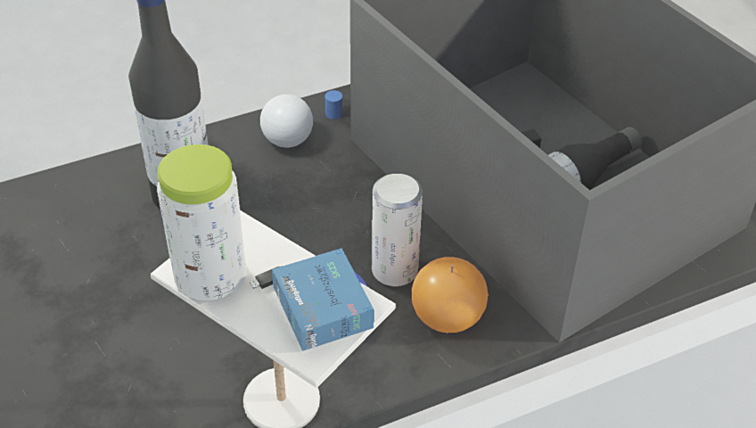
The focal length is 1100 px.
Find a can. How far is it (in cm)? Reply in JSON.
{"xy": [396, 229], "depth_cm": 117.8}
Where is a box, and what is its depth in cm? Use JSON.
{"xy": [323, 299], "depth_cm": 96.7}
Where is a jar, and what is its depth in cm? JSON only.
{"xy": [201, 221], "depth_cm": 91.9}
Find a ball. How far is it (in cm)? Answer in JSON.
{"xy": [286, 120], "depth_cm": 136.3}
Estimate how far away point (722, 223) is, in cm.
126.9
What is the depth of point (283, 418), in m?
1.118
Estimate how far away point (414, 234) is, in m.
1.196
